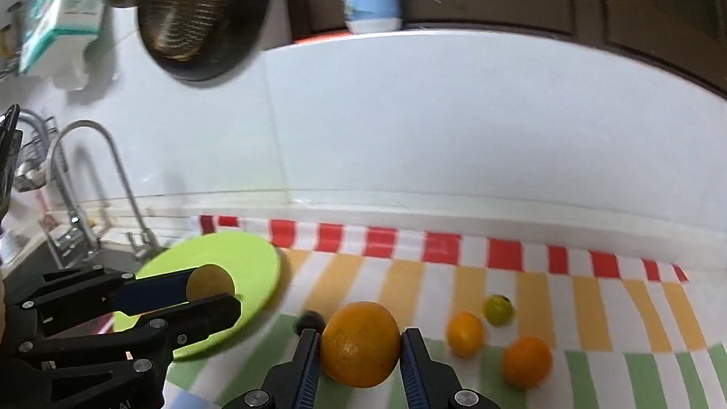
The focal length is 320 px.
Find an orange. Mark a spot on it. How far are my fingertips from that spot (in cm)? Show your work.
Where the fingertips would meet: at (363, 340), depth ≈ 12.9 cm
Orange: at (359, 340), depth ≈ 11.0 cm
Ahead = object depth - fingertip depth = 11.0 - 12.9 = -1.9 cm
Right of the fingertips ≈ -0.1 cm
Down from the fingertips ≈ -0.5 cm
Distance = sqrt(ahead^2 + right^2 + down^2) = sqrt((-1.9)^2 + (-0.1)^2 + (-0.5)^2) = 2.0 cm
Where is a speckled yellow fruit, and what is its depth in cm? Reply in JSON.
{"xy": [210, 280], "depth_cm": 15.3}
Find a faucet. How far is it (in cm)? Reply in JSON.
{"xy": [149, 247], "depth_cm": 41.8}
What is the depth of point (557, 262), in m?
0.320
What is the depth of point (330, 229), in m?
0.402
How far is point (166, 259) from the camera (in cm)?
38.7
